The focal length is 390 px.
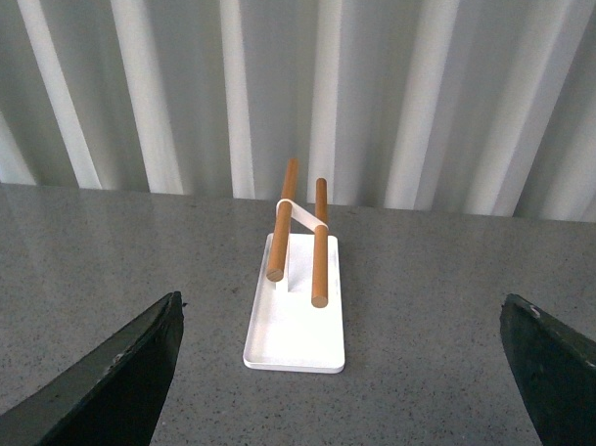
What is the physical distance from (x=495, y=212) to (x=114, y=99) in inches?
28.11

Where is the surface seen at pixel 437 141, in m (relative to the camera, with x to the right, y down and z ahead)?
(0.237, -0.138, 0.657)

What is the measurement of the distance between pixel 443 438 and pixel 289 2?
0.585 meters

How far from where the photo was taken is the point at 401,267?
566 millimetres

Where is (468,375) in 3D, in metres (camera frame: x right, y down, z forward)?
(0.181, 0.161, 0.408)

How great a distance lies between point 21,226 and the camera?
636mm

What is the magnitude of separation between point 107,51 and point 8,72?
0.186m

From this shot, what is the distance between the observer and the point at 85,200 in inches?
28.18

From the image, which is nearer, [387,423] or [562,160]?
[387,423]

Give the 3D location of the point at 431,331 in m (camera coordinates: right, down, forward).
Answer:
(0.159, 0.129, 0.461)

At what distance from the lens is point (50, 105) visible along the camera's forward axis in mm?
679

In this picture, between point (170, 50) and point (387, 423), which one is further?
point (170, 50)

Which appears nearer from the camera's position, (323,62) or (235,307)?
(235,307)

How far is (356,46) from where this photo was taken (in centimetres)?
57.0

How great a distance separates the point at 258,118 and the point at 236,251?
224 millimetres

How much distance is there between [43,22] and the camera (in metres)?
0.561

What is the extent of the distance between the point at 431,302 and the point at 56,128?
699mm

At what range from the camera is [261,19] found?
564 millimetres

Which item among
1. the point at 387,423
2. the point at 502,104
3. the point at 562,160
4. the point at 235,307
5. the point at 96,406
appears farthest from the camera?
the point at 562,160

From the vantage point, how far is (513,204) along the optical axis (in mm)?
723

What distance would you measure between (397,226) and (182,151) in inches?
15.79

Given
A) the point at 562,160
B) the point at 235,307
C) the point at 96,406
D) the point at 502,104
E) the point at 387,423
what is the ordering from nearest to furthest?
the point at 96,406
the point at 387,423
the point at 235,307
the point at 502,104
the point at 562,160

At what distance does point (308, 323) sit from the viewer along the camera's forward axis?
463 mm
